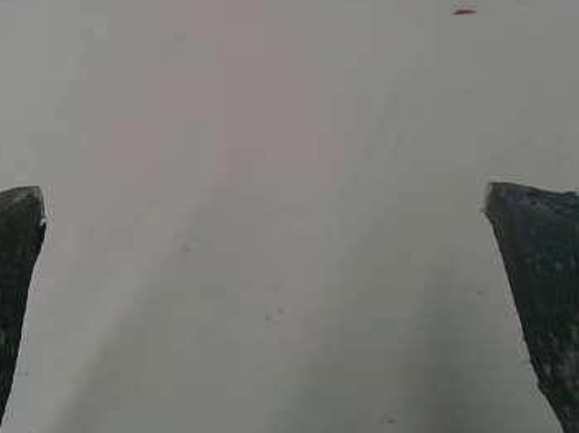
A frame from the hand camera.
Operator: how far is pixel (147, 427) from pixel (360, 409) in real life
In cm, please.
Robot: About 4.7 centimetres.
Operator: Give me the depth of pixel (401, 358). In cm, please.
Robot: About 14.7 centimetres.
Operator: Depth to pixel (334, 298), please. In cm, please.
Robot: About 16.0 centimetres.
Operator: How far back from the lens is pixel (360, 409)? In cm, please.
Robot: About 14.3 centimetres.
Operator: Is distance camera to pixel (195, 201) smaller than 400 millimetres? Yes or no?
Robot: Yes.
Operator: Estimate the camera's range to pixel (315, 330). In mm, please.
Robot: About 157 millimetres.
